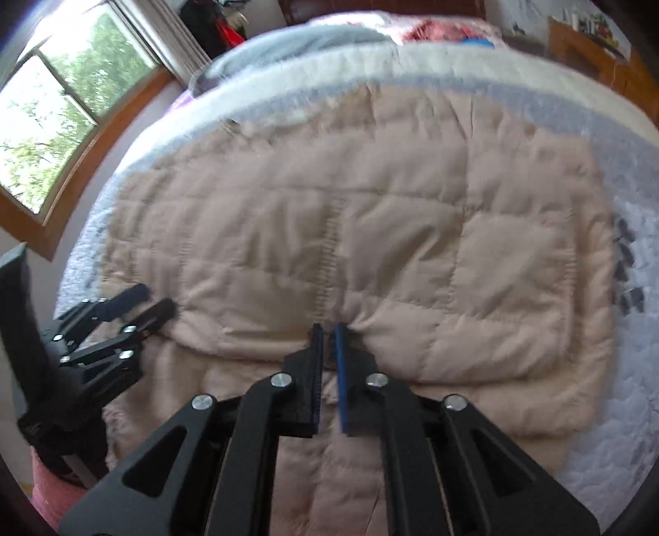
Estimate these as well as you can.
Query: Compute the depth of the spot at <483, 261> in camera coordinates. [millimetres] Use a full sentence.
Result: The camera sees the spot at <483, 261> at a depth of 118 mm.
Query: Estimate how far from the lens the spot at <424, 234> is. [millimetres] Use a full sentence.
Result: The photo places the spot at <424, 234> at a depth of 133 mm.
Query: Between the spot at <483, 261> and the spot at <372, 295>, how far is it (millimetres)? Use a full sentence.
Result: The straight-line distance between the spot at <372, 295> and the spot at <483, 261> is 65 mm.
